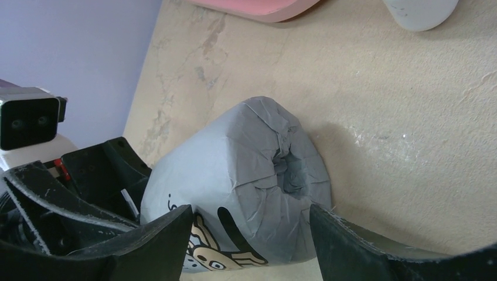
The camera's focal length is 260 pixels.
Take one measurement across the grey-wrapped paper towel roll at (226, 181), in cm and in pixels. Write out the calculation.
Real size ~ 9.5 cm
Edge pixels: (193, 135), (286, 263)
Size in the image = sqrt((286 - 193)**2 + (263 - 135)**2) = 158 px
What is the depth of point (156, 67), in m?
0.52
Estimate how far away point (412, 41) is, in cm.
16.8
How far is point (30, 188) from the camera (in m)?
0.17
